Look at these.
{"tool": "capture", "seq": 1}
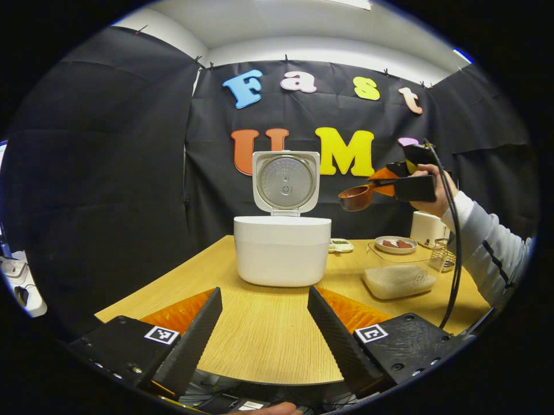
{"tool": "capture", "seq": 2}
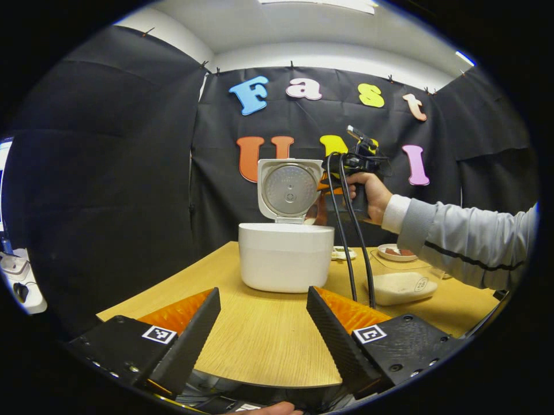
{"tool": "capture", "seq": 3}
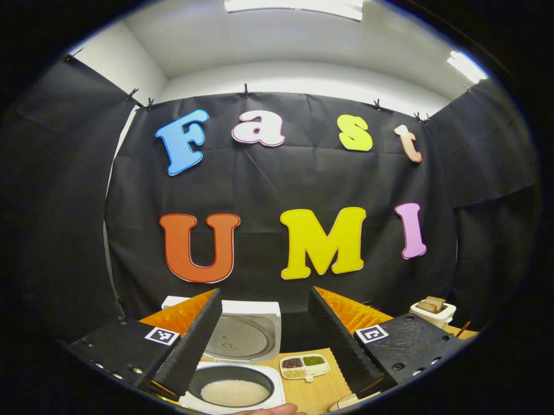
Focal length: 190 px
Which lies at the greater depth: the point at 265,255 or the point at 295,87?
point at 295,87
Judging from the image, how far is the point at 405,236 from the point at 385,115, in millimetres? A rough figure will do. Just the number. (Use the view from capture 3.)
715
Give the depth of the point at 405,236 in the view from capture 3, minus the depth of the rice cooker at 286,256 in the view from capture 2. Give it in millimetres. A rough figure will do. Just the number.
285
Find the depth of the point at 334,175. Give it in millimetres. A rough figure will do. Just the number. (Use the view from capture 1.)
899
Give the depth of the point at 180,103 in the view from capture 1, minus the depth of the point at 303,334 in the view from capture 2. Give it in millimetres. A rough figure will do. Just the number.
518
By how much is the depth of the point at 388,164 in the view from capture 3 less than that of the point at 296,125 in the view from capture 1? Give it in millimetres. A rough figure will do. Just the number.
187
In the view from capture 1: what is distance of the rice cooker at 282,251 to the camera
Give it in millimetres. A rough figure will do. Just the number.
364
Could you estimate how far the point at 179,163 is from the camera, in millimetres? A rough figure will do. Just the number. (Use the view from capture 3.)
626
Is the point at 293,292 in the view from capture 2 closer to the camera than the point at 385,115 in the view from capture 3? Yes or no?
Yes
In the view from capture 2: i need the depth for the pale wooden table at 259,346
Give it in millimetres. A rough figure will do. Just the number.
202
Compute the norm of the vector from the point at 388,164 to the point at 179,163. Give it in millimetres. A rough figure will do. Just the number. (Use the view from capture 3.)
879
